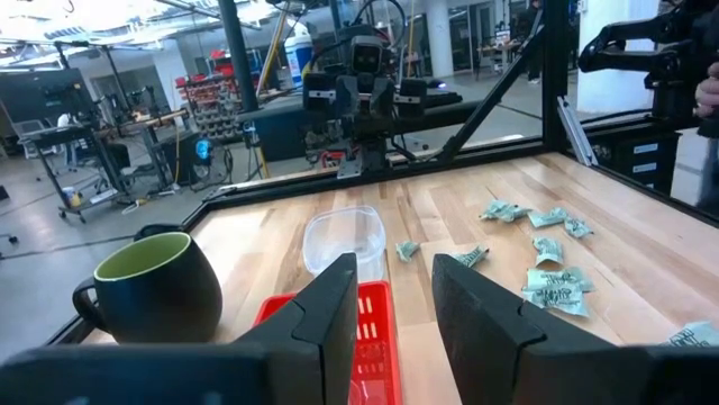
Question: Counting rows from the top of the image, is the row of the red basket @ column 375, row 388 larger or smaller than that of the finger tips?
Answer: larger

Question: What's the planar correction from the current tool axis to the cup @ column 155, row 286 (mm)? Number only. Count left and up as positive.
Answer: [+185, -112]

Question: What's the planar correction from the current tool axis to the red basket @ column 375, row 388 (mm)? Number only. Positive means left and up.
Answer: [+2, -139]

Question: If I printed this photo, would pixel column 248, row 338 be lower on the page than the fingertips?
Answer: yes

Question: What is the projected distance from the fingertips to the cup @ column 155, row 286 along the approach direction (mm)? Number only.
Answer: 166

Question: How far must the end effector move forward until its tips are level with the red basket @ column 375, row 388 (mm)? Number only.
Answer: 87

